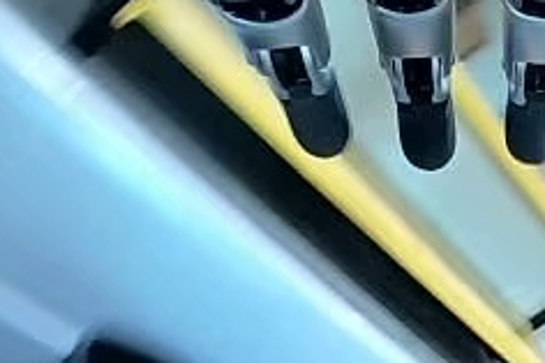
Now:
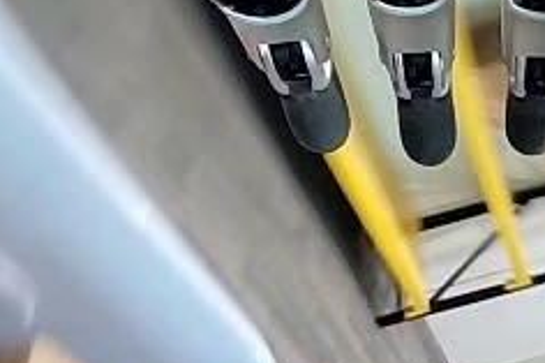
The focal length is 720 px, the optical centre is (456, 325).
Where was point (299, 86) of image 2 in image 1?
on the gripper
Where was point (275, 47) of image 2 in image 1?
on the gripper
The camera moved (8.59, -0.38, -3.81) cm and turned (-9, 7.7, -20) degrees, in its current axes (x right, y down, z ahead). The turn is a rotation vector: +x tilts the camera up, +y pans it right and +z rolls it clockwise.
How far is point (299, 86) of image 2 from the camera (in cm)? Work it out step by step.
In image 1: it moves with the camera, so can't triangulate
Estimated depth ~ 15.9 cm
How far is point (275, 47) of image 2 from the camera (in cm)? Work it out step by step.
In image 1: it moves with the camera, so can't triangulate
Estimated depth ~ 14.3 cm
